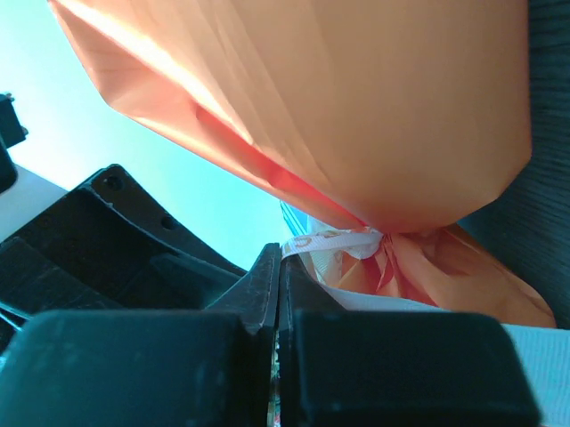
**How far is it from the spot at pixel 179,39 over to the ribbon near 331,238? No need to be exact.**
3 in

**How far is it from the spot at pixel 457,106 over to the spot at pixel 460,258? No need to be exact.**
2 in

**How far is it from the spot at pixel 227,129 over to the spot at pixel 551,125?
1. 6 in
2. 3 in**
2.

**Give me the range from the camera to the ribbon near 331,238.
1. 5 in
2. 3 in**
1.

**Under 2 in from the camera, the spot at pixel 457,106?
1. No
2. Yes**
1.

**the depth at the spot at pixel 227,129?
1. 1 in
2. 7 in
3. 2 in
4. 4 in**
4.

